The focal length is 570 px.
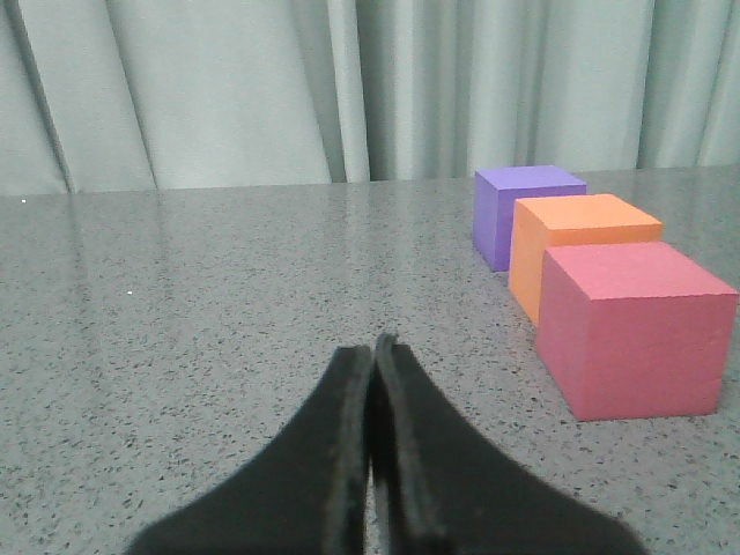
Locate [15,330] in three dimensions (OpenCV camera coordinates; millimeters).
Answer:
(-213, 47, 343)

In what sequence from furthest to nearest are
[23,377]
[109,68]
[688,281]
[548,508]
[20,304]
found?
[109,68] > [20,304] > [23,377] > [688,281] > [548,508]

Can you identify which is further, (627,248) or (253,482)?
(627,248)

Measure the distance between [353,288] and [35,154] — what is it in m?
0.442

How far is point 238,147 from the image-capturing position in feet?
2.045

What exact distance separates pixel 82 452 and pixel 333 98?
0.458 metres

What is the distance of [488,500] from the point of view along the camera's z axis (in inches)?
2.48

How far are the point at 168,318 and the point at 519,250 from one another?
0.717 ft

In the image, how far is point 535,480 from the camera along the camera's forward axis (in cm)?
6.8

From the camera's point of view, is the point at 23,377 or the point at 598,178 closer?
the point at 23,377

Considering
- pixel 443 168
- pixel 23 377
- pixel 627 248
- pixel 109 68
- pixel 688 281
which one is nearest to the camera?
pixel 688 281

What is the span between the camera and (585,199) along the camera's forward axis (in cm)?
33.8

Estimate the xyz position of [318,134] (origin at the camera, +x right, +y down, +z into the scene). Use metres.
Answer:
(-0.058, -0.128, 0.622)

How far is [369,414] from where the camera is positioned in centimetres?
10.0

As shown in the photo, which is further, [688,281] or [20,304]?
[20,304]

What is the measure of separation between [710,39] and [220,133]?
52.5 centimetres

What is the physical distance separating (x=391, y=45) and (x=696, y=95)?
335mm

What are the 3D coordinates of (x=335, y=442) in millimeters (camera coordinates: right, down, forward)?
(-5, 26, 76)

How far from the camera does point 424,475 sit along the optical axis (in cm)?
6.7

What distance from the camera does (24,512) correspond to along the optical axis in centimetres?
20.9

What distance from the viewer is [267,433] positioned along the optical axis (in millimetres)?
245

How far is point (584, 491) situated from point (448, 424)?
0.156 m

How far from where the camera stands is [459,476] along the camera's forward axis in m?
0.068
